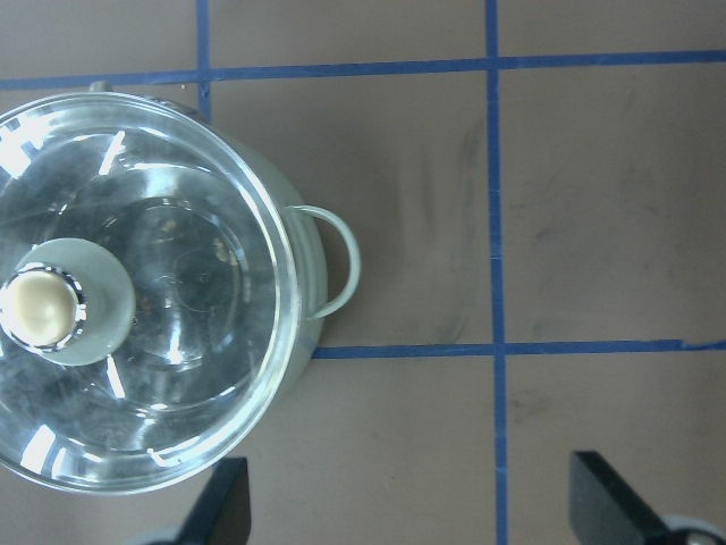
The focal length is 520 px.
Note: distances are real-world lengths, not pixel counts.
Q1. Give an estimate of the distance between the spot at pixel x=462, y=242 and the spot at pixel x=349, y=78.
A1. 16.5 centimetres.

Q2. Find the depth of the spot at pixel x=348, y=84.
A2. 43.5 centimetres.

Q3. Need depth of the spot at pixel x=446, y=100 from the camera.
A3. 43.4 centimetres.

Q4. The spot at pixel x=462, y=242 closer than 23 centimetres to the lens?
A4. No.

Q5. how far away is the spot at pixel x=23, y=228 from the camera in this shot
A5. 34.3 centimetres.

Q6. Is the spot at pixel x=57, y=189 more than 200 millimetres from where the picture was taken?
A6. Yes.

